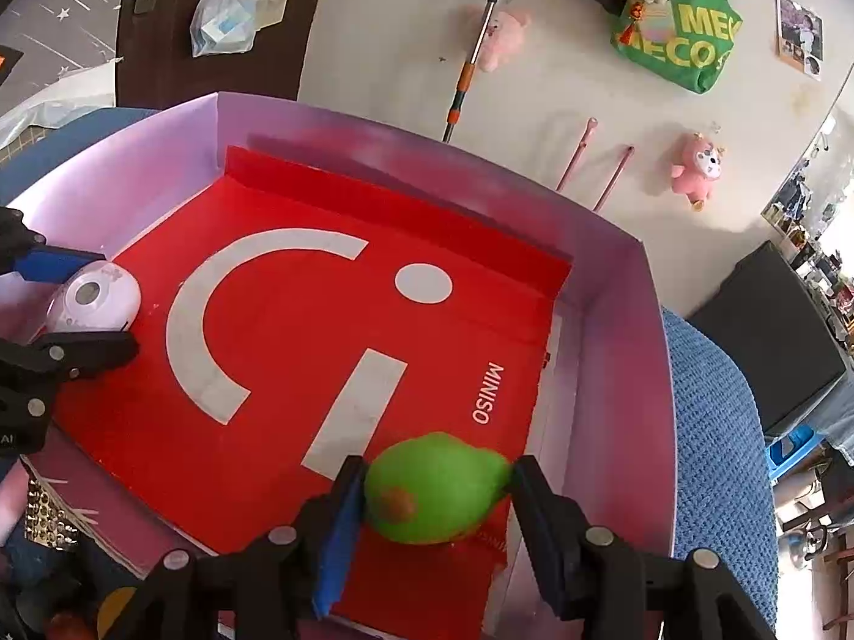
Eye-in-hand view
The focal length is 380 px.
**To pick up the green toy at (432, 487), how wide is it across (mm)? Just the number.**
35

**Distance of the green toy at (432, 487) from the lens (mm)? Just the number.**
92

